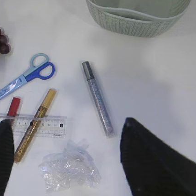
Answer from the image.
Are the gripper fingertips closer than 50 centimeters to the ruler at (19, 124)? Yes
